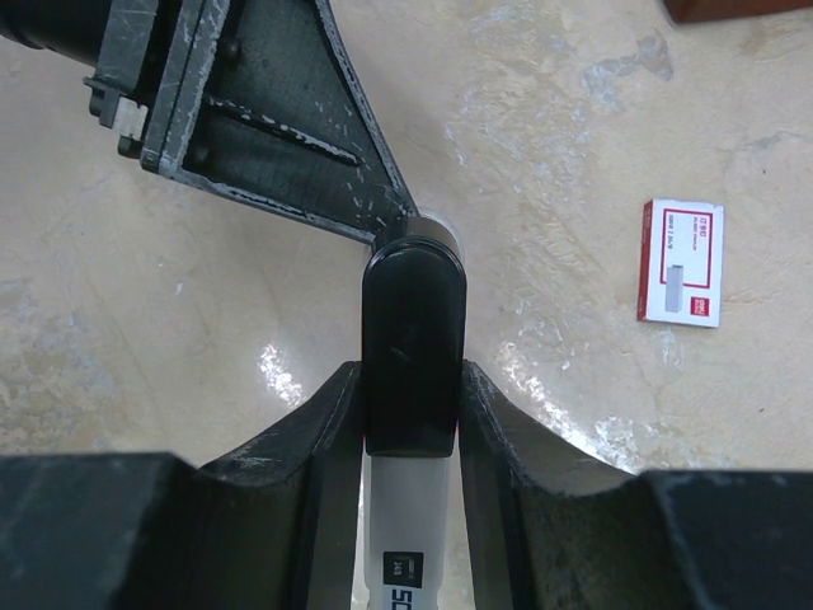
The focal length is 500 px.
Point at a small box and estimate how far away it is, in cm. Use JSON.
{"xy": [681, 240], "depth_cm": 27.1}
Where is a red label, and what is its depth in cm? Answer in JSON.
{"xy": [701, 304], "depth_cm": 26.6}
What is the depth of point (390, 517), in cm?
13.7
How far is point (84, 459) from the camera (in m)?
0.035
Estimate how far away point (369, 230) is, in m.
0.166
